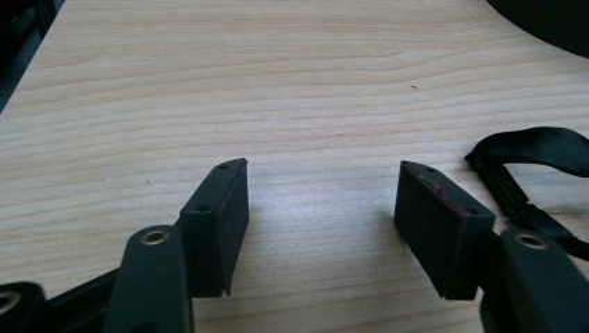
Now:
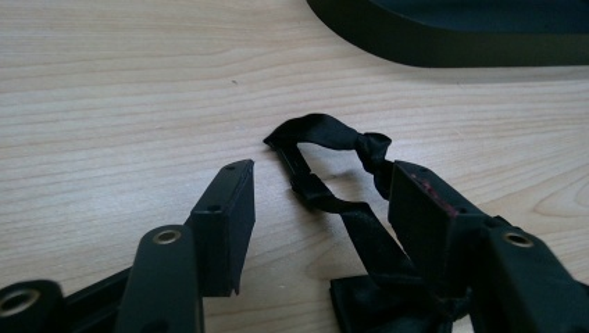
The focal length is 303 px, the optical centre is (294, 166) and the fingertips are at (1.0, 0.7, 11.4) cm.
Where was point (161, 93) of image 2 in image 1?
[337, 97]
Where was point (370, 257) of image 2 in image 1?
out of view
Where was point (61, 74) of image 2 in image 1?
[240, 75]
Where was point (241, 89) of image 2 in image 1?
[422, 95]
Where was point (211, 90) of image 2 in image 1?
[390, 96]
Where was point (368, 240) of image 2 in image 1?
out of view
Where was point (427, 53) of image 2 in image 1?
out of view
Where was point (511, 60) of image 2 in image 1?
out of view
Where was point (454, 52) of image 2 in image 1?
out of view
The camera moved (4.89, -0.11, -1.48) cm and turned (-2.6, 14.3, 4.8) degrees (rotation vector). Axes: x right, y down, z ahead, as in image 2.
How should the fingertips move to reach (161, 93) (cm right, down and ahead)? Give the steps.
Match in image 1: (337, 97)
Lens distortion: small
Corrected for the turn = (337, 97) rotated by (2.6, -14.3, -4.8) degrees = (255, 82)
Parallax in x = 255 - 161 = 94 px
Pixels from centre = 255 - 294 = -39 px
Depth = (focal length · move right - pixels from centre · move ahead) / parallax = (303 · 4.89 - (-39) · (-1.48)) / 94 = (1481.67 - 57.72) / 94 = 1423.95 / 94 = 15.1 cm
Right of the camera = (x - centre x) · depth / focal length = (161 - 294) · 15.1 / 303 = -6.6 cm
Down from the camera = (y - centre y) · depth / focal length = (93 - 166) · 15.1 / 303 = -3.6 cm
Offset = (right, down, depth) - fingertips = (-6.6, -3.6, 15.1) - (1.0, 0.7, 11.4) = (-7.6, -4.3, 3.7) cm
Is that point where the fingertips would close? no
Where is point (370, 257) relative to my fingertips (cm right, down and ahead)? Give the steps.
Match in image 1: out of view, so can't triangulate
Estimated depth ≈ 9.8 cm
Right of the camera = (x - centre x) · depth / focal length = (370 - 294) · 9.8 / 303 = 2.5 cm
Down from the camera = (y - centre y) · depth / focal length = (257 - 166) · 9.8 / 303 = 2.9 cm
Offset = (right, down, depth) - fingertips = (2.5, 2.9, 9.8) - (1.0, 0.7, 11.4) = (1.5, 2.2, -1.6) cm
Is that point where the fingertips would close? maybe
